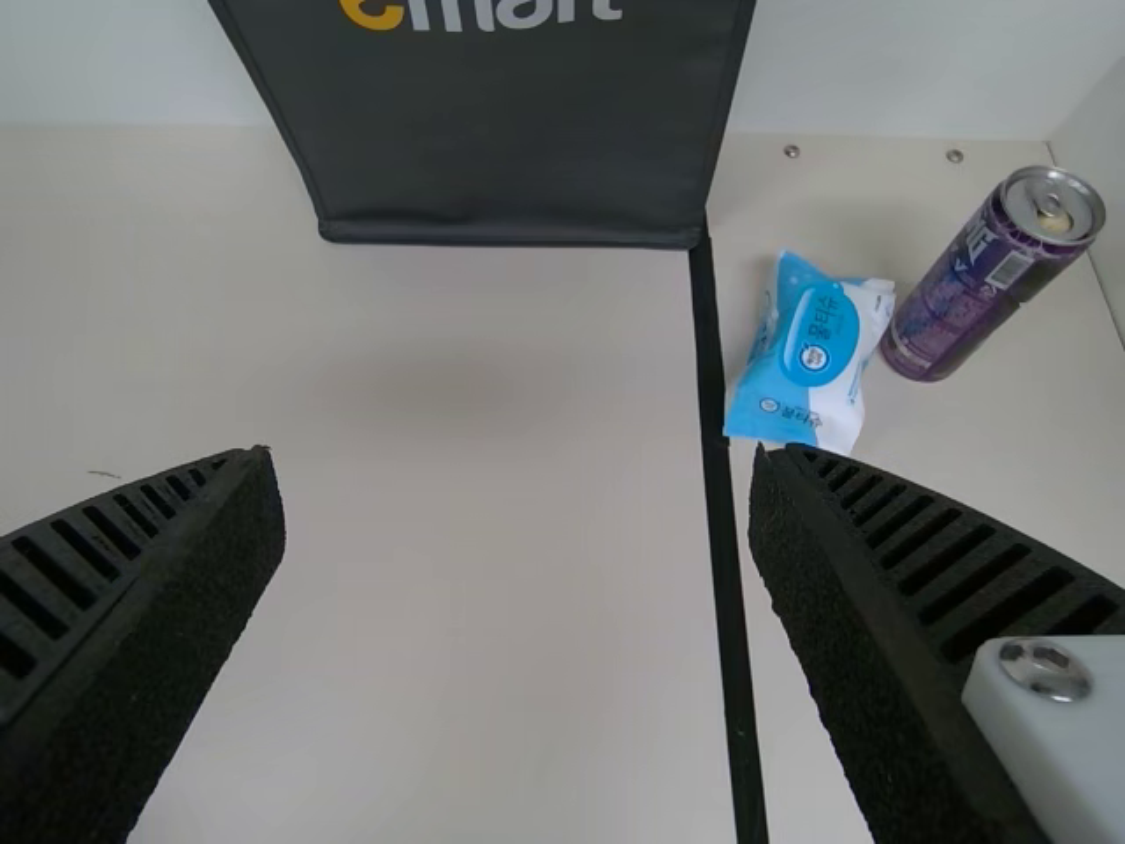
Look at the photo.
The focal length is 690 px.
<question>Set the gripper width for the purple drink can: how wide is it? Report lengths in cm.</question>
<answer>approx. 5.2 centimetres</answer>
<question>Quick question, how long is the purple drink can? Report lengths in cm.</question>
<answer>approx. 15.7 centimetres</answer>
<question>Depth of the purple drink can from the viewer? Report lengths in cm.</question>
<answer>approx. 36.4 centimetres</answer>
